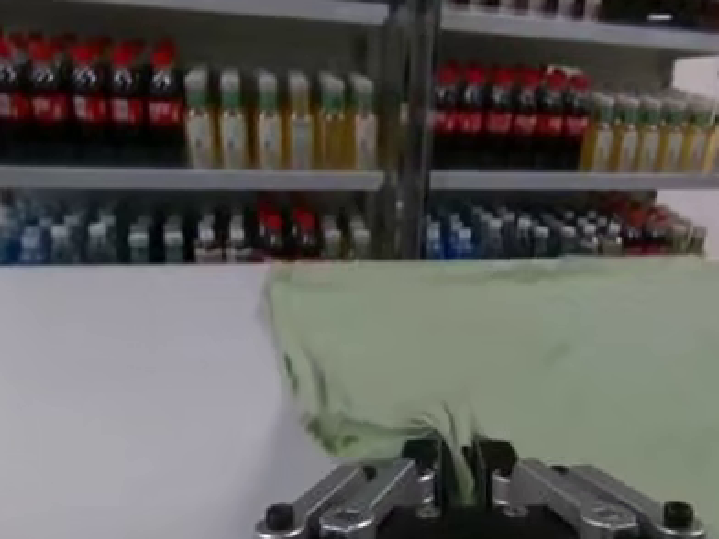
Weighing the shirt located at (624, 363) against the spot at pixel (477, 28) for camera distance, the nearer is the shirt located at (624, 363).
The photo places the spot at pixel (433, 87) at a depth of 1.30 metres.
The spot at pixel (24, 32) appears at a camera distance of 1.54 metres.
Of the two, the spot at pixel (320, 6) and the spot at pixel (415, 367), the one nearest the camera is the spot at pixel (415, 367).
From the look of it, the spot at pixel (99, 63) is 1.31 metres from the camera.
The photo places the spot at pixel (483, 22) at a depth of 1.37 metres.
